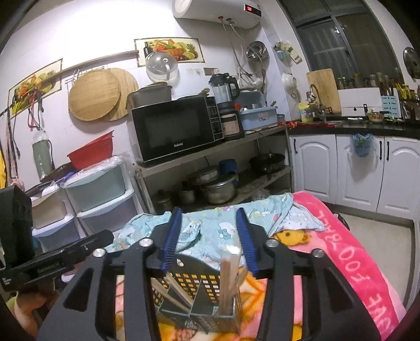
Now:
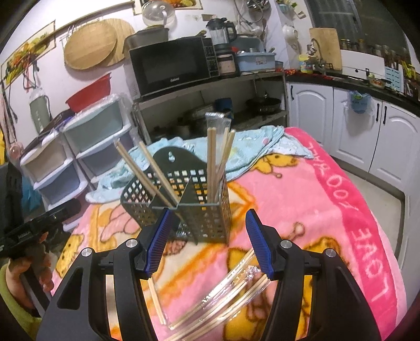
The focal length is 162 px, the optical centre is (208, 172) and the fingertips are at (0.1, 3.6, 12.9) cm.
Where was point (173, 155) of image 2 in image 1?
[182, 262]
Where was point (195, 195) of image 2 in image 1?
[207, 296]
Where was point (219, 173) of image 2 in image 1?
[232, 290]
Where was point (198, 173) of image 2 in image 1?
[209, 278]
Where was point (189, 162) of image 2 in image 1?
[198, 268]
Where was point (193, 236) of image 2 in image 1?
[203, 328]
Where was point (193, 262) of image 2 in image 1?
out of view
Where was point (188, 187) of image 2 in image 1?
[200, 291]
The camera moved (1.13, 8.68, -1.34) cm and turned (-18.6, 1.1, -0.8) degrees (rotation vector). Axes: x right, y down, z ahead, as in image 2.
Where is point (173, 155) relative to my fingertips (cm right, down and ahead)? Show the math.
Same point in image 1: (182, 262)
Lens distortion: too large to triangulate
Depth by eye ≈ 26.1 cm
Right of the camera ≈ -5.8 cm
Down from the camera ≈ -2.7 cm
Offset = (right, down, depth) - fingertips = (-5.8, -2.7, 26.1) - (0.1, 3.6, 12.9) = (-5.9, -6.3, 13.2) cm
Between the fingers? no
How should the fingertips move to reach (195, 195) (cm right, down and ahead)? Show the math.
Same point in image 1: (207, 296)
Lens distortion: too large to triangulate
Depth by eye ≈ 28.5 cm
Right of the camera = (x - centre x) * depth / focal length = (195 - 208) * 28.5 / 162 = -2.3 cm
Down from the camera = (y - centre y) * depth / focal length = (195 - 172) * 28.5 / 162 = 4.0 cm
Offset = (right, down, depth) - fingertips = (-2.3, 4.0, 28.5) - (0.1, 3.6, 12.9) = (-2.4, 0.4, 15.6) cm
Between the fingers? no
